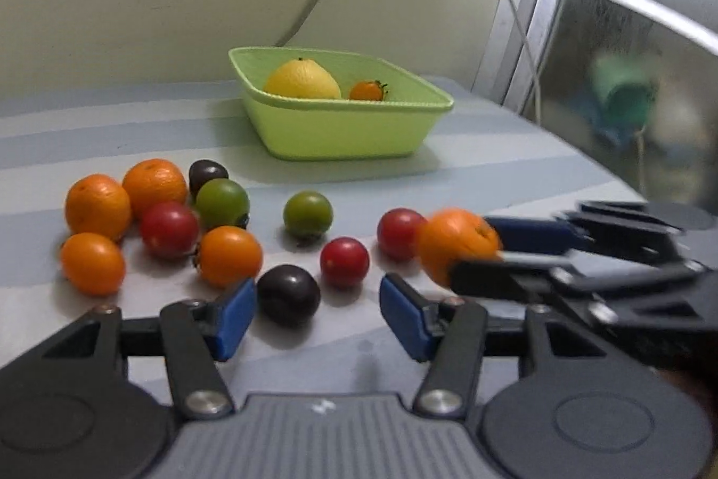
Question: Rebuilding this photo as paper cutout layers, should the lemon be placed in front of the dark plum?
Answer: No.

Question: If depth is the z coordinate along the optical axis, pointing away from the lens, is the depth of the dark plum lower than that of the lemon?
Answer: Yes.

